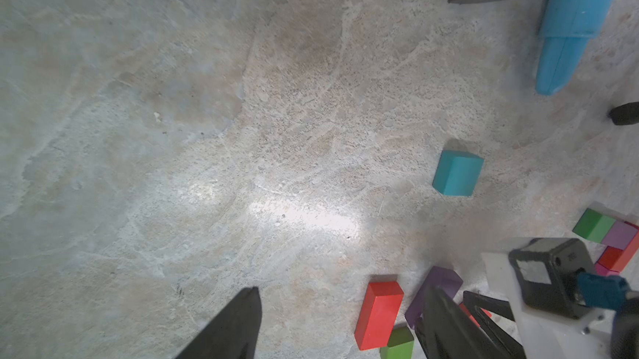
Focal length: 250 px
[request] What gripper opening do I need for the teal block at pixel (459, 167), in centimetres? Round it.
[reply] 3
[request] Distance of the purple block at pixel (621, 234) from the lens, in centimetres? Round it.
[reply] 28
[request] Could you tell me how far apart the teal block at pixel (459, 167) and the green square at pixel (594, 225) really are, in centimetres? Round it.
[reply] 21
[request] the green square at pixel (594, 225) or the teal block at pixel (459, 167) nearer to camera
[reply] teal block
